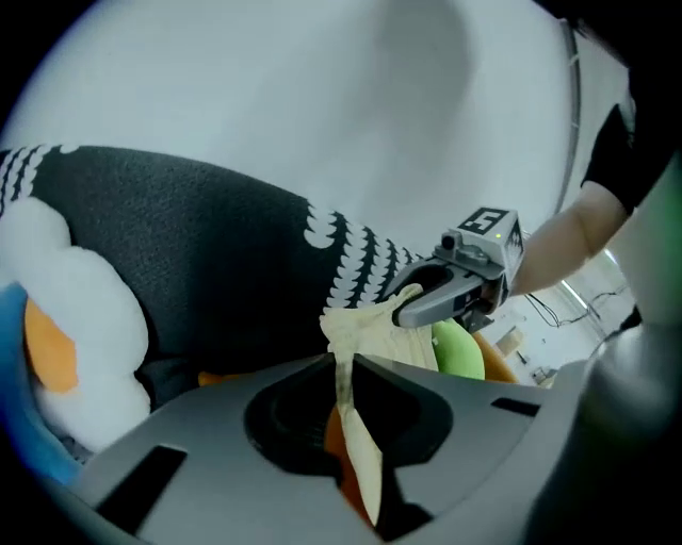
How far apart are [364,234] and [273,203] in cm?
15.5

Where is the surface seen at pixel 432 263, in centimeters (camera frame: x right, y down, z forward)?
(11.8, -1.5, 19.8)

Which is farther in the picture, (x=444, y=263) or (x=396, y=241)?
(x=396, y=241)

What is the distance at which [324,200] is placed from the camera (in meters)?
0.241

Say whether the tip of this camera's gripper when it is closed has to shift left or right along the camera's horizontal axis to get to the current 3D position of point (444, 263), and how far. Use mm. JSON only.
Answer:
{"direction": "right", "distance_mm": 123}

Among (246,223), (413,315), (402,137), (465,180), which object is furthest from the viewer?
(465,180)

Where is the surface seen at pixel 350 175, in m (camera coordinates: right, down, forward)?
(0.012, -0.156, 0.229)

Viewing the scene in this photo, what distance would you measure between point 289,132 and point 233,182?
0.312 feet

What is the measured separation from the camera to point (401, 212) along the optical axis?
1.025 ft

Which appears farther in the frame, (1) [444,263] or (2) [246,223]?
(1) [444,263]

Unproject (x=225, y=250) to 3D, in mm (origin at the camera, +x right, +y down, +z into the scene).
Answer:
(-134, -27, 160)

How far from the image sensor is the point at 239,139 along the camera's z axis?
0.144m

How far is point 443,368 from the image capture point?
414 millimetres

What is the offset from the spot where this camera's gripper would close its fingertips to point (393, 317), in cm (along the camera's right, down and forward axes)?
(4.3, -1.0, 4.3)

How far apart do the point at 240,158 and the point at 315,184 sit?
0.110 m

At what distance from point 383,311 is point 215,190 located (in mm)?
226

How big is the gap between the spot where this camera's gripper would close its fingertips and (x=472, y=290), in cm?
13.5

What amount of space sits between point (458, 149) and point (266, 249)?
429 millimetres

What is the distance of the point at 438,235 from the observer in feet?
1.352

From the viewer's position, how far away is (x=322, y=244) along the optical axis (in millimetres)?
221

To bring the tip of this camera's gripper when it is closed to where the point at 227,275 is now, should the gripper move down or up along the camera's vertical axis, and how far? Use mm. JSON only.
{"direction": "up", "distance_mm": 53}

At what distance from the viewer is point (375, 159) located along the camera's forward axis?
0.737 feet

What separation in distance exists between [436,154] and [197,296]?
456mm

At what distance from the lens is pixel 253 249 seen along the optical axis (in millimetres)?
176

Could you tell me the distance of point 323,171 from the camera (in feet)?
0.695

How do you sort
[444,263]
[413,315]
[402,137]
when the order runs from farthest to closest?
[402,137] > [444,263] > [413,315]

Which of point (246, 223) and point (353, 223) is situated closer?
point (246, 223)
